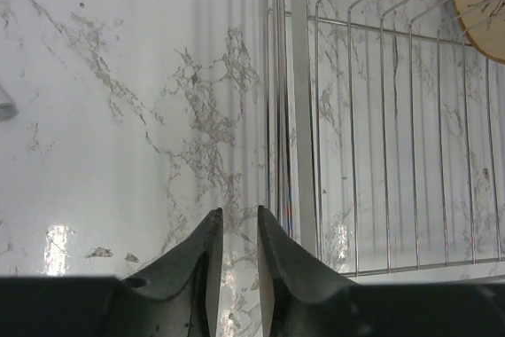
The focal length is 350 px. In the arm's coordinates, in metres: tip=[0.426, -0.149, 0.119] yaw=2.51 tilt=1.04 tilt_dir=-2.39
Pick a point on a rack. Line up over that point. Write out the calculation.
Rack: at (413, 137)
Spot straight below the gripper: (195, 218)
Offset right in the picture: about 0.199 m
Offset up in the picture: about 0.072 m
Picture right, in the arm's axes = (cos(yaw), sin(yaw)) = (cos(2.51), sin(2.51)) = (-0.807, 0.590)
Picture up, in the arm's axes = (-sin(yaw), cos(yaw)) = (-0.590, -0.807)
Move = offset right * picture right + offset up * picture up = 0.199 * (-0.807, 0.590) + 0.072 * (-0.590, -0.807) = (-0.203, 0.059) m
Target = tip + move = (0.426, -0.149) + (-0.203, 0.059) = (0.223, -0.090) m
Distance to move = sqrt((-0.203)^2 + 0.059^2) = 0.211 m
Lined up to begin with (within 0.02 m)? 0.211 >= 0.02, so no
